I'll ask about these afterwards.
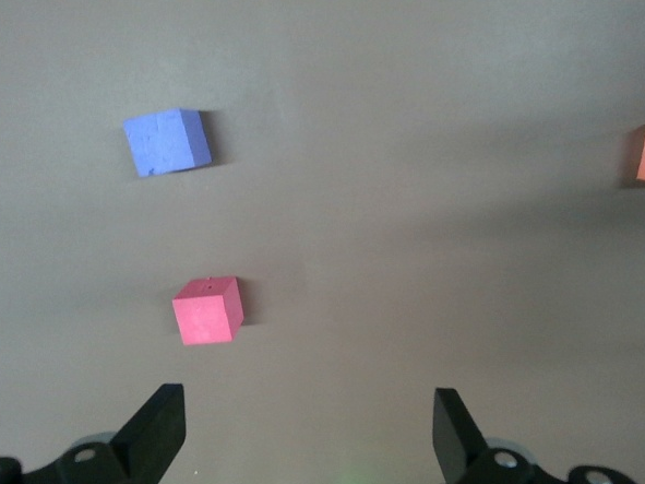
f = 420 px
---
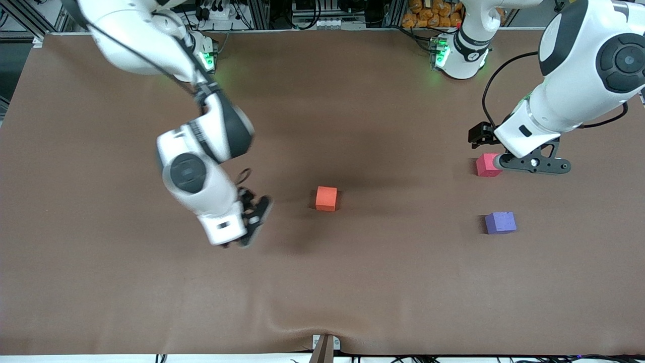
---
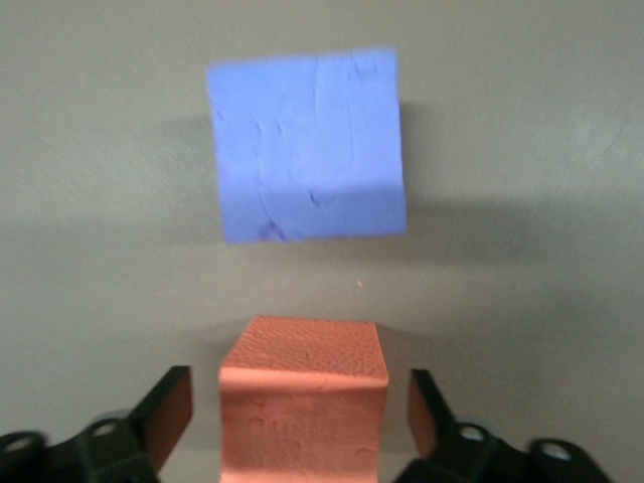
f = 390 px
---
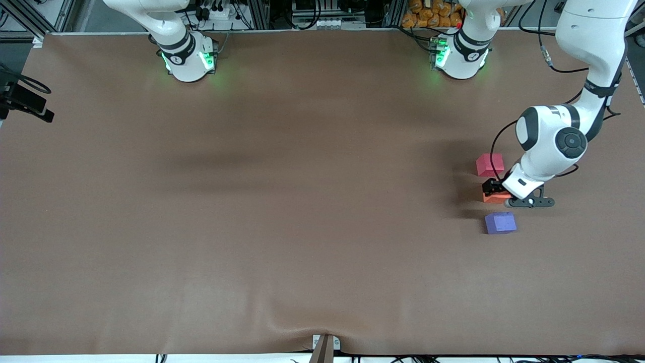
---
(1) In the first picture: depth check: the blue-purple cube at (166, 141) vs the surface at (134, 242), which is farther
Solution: The surface at (134, 242) lies farther out.
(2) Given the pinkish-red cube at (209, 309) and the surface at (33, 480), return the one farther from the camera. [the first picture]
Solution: The pinkish-red cube at (209, 309), I'd say.
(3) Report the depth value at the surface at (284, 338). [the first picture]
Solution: The surface at (284, 338) sits about 55.9 cm away.
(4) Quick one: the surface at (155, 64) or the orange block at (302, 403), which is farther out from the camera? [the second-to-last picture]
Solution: The surface at (155, 64) is further away.
